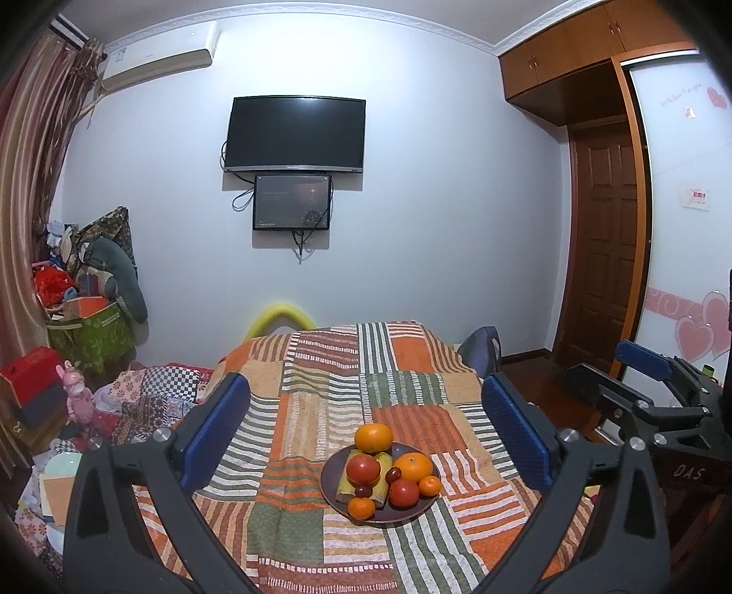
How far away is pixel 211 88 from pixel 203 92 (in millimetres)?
50

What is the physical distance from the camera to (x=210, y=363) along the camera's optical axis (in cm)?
146.3

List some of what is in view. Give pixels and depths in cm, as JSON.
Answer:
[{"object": "wooden door", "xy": [604, 242], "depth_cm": 148.4}, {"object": "striped patchwork cloth", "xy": [320, 393], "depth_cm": 62.7}, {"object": "TV", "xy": [295, 135], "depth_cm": 123.5}]

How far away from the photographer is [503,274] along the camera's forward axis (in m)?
1.80

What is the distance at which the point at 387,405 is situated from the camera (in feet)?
2.03

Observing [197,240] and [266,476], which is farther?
[197,240]

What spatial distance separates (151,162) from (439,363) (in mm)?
1761

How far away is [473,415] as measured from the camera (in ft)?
1.83

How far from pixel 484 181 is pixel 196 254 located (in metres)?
1.79

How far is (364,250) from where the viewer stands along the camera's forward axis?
1.53 metres

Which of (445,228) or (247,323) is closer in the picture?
(247,323)

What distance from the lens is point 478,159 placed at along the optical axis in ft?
5.13

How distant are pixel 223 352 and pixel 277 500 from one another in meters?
1.34

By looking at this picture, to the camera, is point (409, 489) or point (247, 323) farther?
point (247, 323)

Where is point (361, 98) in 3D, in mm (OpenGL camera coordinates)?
(-33, 1118, -1319)

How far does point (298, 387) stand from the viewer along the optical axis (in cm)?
61.2

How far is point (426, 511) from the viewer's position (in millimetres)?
317

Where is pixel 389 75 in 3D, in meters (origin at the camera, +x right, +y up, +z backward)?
(0.130, 1.318, -1.310)
